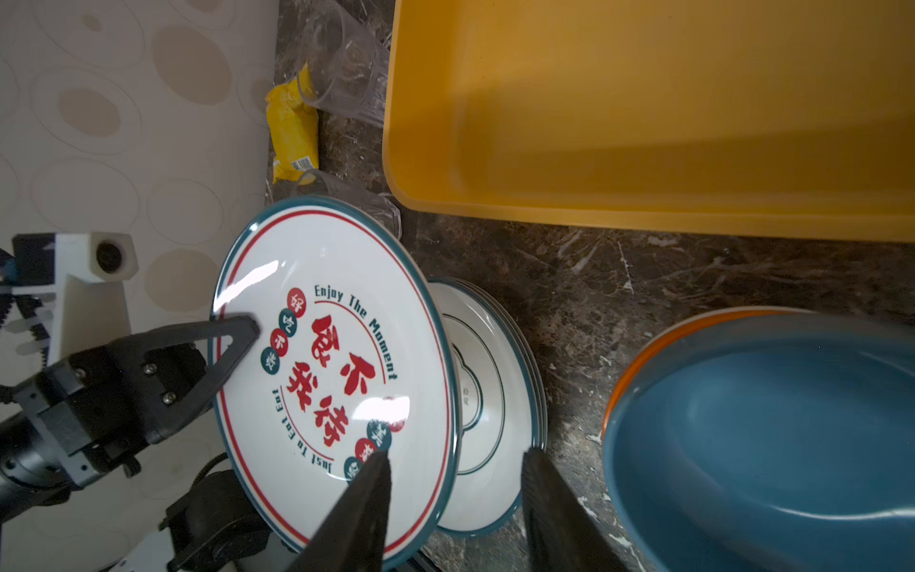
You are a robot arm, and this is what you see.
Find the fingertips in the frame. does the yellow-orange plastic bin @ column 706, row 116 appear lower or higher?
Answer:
higher
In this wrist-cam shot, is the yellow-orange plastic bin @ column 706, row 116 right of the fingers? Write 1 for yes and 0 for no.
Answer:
1
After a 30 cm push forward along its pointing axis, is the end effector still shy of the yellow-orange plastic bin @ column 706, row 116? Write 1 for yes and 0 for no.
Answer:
0
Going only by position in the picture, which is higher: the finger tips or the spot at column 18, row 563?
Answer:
the finger tips
